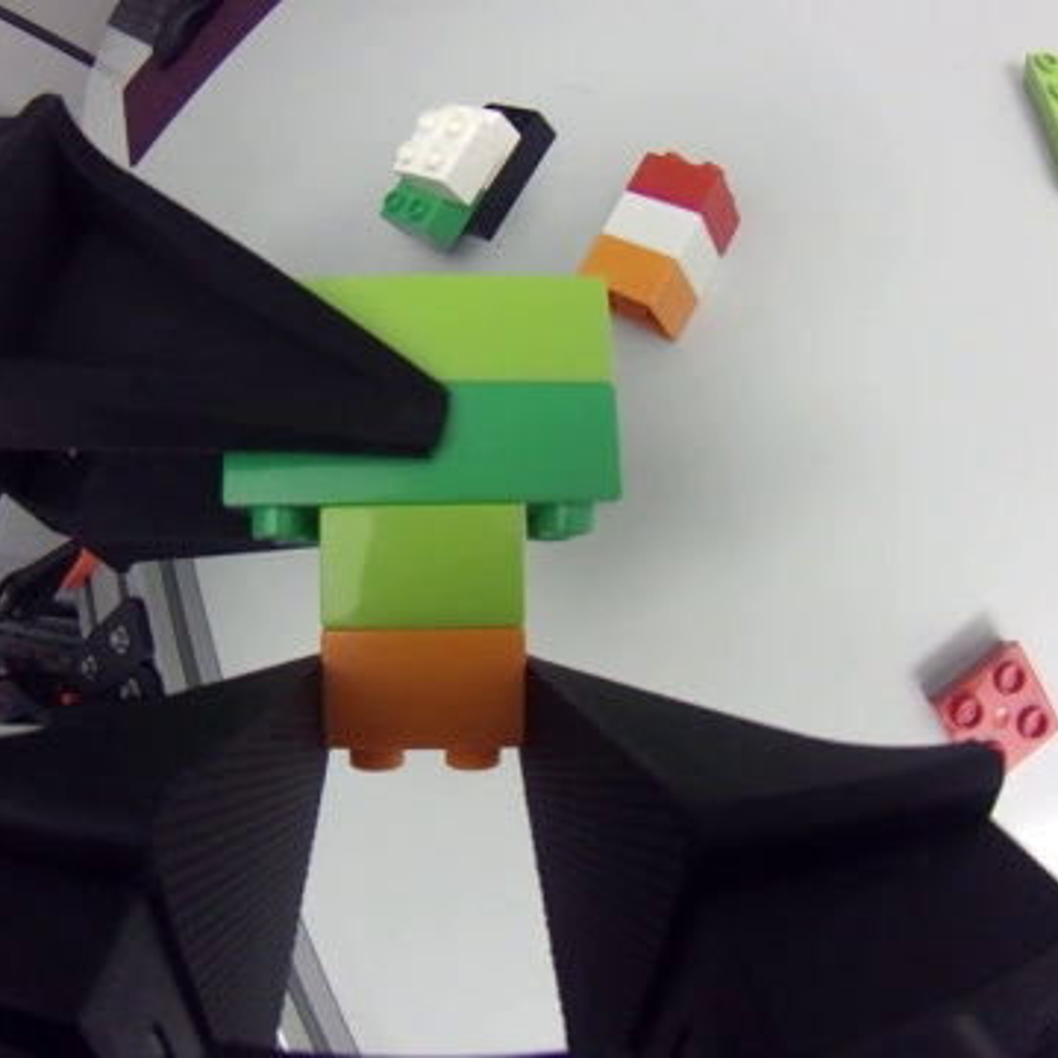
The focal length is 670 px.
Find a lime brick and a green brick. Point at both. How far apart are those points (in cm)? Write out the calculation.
Lime brick: pixel (489, 327), depth ~ 10.4 cm
Green brick: pixel (421, 562), depth ~ 10.1 cm
Gap in the image plane ~ 3.8 cm
Depth gap = 10.4 - 10.1 = 0.3 cm
Distance = sqrt(gap in the image plane**2 + depth gap**2) = sqrt(3.8**2 + 0.3**2) = 3.8 cm
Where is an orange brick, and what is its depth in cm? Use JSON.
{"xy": [421, 686], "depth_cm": 10.0}
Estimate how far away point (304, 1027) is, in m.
0.228
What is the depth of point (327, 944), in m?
0.260
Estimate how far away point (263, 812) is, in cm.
6.5
